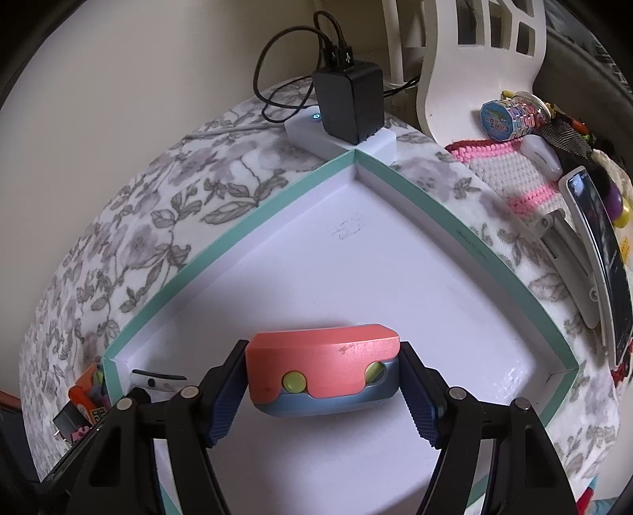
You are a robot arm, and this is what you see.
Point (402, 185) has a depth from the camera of sixteen centimetres.
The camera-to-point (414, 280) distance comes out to fifteen centimetres.
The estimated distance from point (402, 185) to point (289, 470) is twenty centimetres.
